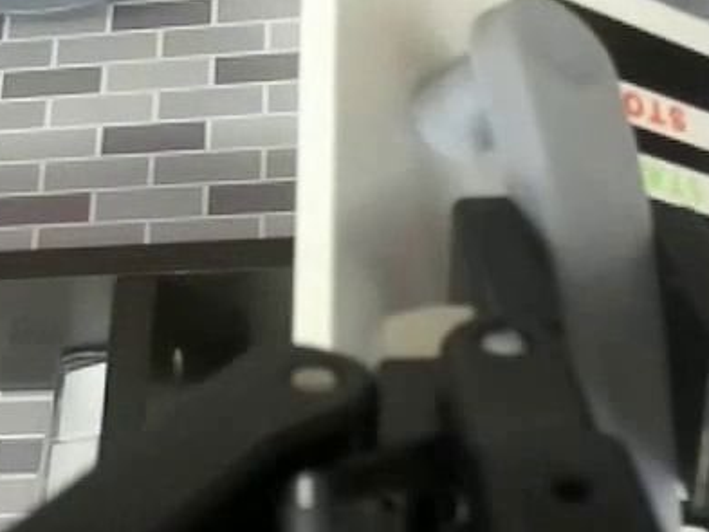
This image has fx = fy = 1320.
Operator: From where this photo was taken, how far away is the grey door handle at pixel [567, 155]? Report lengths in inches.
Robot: 6.3 inches
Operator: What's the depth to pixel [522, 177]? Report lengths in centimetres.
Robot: 16.3 centimetres
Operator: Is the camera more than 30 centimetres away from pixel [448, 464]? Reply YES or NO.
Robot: NO
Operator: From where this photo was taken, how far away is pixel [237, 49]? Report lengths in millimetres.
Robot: 521 millimetres
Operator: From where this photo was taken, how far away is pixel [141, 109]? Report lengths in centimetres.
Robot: 52.0 centimetres
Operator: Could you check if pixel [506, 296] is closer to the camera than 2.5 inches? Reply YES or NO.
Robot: NO
